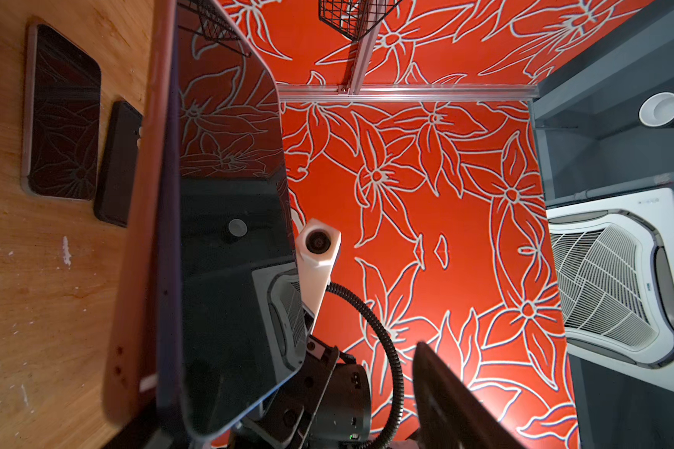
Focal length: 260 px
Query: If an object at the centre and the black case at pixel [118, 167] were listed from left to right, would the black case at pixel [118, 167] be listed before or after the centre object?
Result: before
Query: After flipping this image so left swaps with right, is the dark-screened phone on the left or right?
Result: right
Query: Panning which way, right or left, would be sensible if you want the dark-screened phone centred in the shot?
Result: left
